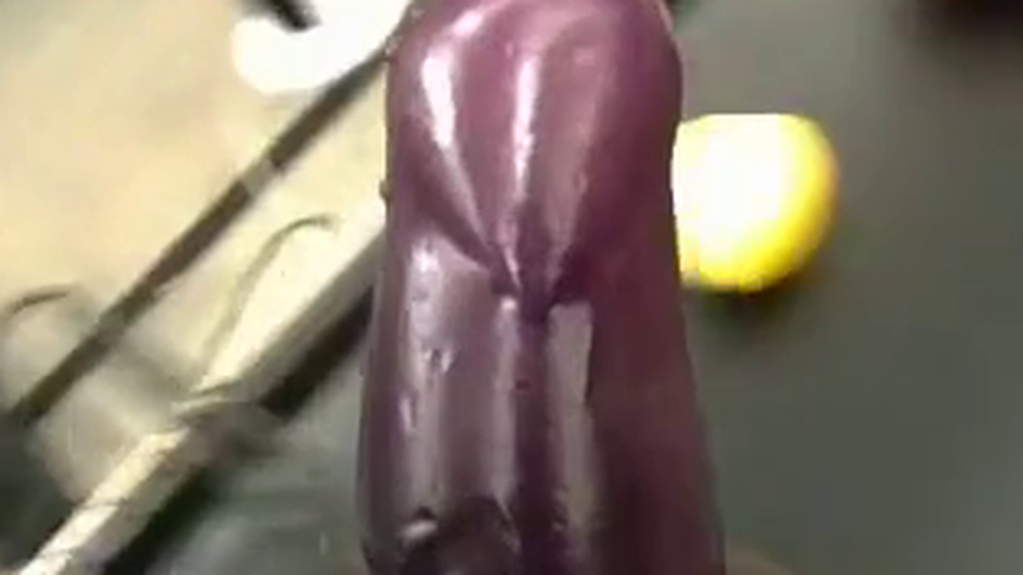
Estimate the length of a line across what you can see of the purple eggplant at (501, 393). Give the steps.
Actual size ≈ 2.8 cm
Opposite edges: (365, 399), (692, 385)
Size in pixels = sqrt((692 - 365)^2 + (399 - 385)^2) = 327 px
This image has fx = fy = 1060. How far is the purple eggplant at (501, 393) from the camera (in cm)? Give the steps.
Depth = focal length * actual size / size in pixels = 1060 * 2.8 / 327 = 9.1 cm
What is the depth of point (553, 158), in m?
0.085
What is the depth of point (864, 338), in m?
0.369
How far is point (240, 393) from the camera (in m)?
0.453
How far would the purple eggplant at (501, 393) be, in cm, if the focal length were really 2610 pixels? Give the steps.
Depth = focal length * actual size / size in pixels = 2610 * 2.8 / 327 = 22.3 cm
